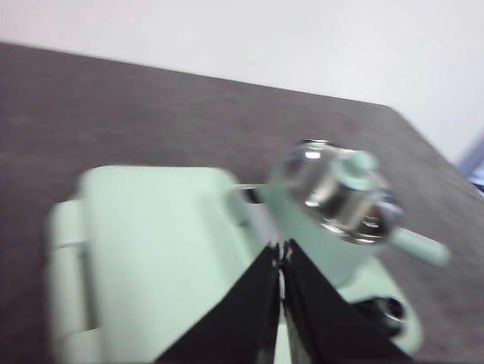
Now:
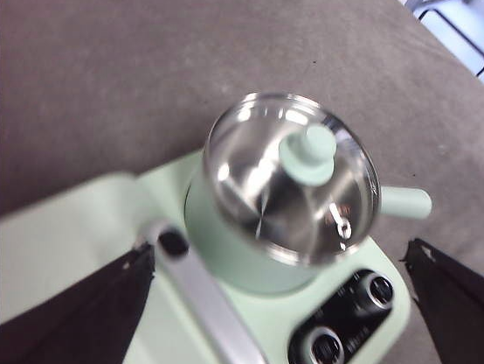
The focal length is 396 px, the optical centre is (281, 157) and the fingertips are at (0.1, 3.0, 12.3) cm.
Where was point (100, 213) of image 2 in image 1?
[203, 183]
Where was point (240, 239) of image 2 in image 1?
[300, 209]
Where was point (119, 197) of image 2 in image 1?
[215, 177]
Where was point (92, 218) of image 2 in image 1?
[197, 182]
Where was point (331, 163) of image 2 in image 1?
[369, 179]
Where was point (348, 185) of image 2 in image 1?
[379, 200]
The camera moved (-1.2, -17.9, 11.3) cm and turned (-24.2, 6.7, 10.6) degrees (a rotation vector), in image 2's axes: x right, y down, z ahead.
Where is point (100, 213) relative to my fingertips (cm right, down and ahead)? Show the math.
Same point in image 1: (203, 183)
Lens distortion: small
With the camera's turn undone = (203, 183) rotated by (24.2, -6.7, -10.6) degrees = (137, 29)
Disparity in y = 29 − 213 = -184 px
Pixels from centre = 29 − 157 = -128 px
Depth = (focal length × move down − pixels from centre × move ahead) / disparity = (396 × (-17.9) − (-128) × 11.3) / (-184) = (-7088.4 − (-1446.4)) / (-184) = -5642 / (-184) = 30.7 cm
Right of the camera = (x − centre x) × depth / focal length = (100 − 281) × 30.7 / 396 = -14.0 cm
Down from the camera = (y − centre y) × depth / focal length = (213 − 157) × 30.7 / 396 = 4.3 cm
Offset = (right, down, depth) − fingertips = (-14.0, 4.3, 30.7) − (0.1, 3.0, 12.3) = (-14.1, 1.3, 18.4) cm
Would the fingertips close on that exact spot? no
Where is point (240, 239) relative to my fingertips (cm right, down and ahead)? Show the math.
Same point in image 1: (300, 209)
Lens distortion: small
With the camera's turn undone = (300, 209) rotated by (24.2, -6.7, -10.6) degrees = (247, 39)
Disparity in y = 39 − 239 = -200 px
Pixels from centre = 39 − 157 = -118 px
Depth = (focal length × move down − pixels from centre × move ahead) / disparity = (396 × (-17.9) − (-118) × 11.3) / (-200) = (-7088.4 − (-1333.4)) / (-200) = -5755 / (-200) = 28.8 cm
Right of the camera = (x − centre x) × depth / focal length = (240 − 281) × 28.8 / 396 = -3.0 cm
Down from the camera = (y − centre y) × depth / focal length = (239 − 157) × 28.8 / 396 = 6.0 cm
Offset = (right, down, depth) − fingertips = (-3.0, 6.0, 28.8) − (0.1, 3.0, 12.3) = (-3.1, 3.0, 16.5) cm
Would the fingertips close on that exact spot? no
